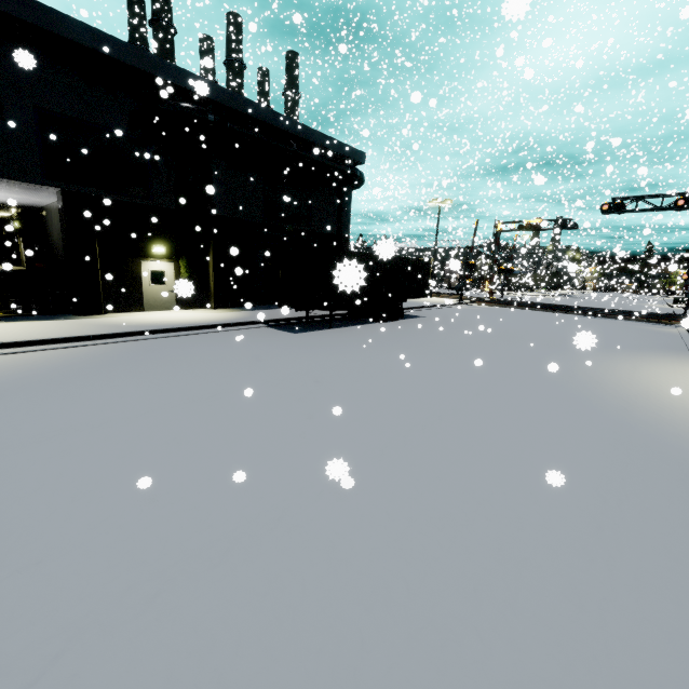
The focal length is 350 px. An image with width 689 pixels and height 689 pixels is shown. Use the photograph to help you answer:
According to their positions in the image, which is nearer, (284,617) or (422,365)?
(284,617)

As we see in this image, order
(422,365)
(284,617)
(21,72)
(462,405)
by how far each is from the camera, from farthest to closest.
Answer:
(21,72), (422,365), (462,405), (284,617)

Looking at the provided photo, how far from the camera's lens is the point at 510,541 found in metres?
3.63

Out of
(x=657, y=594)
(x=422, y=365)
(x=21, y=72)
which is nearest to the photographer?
(x=657, y=594)

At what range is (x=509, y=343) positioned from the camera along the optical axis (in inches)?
578

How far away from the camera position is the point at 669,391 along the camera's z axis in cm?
915

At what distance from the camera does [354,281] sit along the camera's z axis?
1.02 meters

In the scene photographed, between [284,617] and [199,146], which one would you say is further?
[199,146]

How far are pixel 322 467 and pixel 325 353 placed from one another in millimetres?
6666

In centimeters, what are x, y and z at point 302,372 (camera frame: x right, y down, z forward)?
(-111, 74, 919)

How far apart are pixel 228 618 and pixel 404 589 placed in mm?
1463

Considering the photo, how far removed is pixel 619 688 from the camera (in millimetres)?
2349

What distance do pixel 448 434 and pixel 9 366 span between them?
10321mm

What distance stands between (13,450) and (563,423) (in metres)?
9.06

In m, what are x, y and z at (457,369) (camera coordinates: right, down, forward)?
(3.33, 0.76, 10.19)

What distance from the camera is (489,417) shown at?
6815mm

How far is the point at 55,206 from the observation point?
16335 mm

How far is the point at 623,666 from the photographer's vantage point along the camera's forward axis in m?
2.49

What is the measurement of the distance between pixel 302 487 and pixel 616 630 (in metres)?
3.16

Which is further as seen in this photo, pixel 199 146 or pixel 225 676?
pixel 199 146

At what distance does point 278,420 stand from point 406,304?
23.3 m

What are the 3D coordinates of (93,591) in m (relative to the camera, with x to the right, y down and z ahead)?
(-2.07, 2.04, 2.85)

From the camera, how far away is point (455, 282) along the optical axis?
71.3 metres
